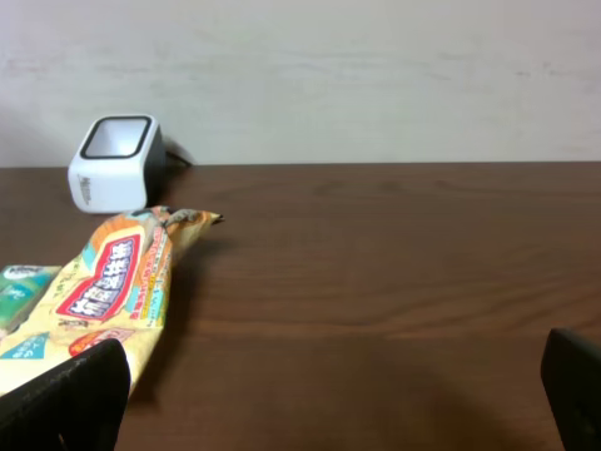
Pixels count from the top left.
Prompt: How far off are the gripper fingertips from the snack bag at (103, 301)? In mm, please. A rough figure will do.
Response: 271 millimeters

